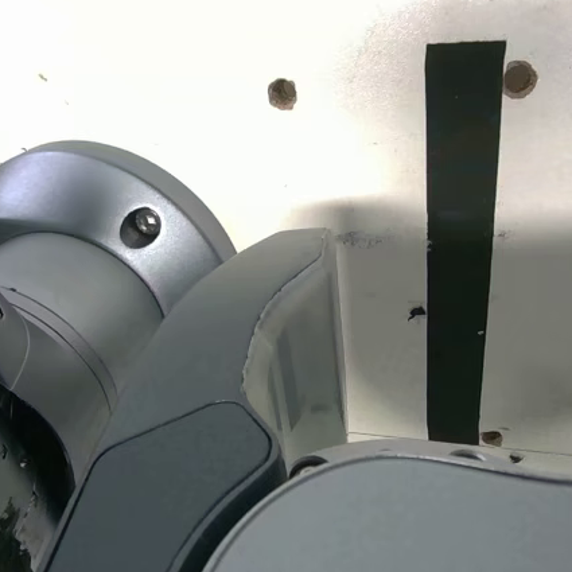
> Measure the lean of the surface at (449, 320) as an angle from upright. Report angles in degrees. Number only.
90
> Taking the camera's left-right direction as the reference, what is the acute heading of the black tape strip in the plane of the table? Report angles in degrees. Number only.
81
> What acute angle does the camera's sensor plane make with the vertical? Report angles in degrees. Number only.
53
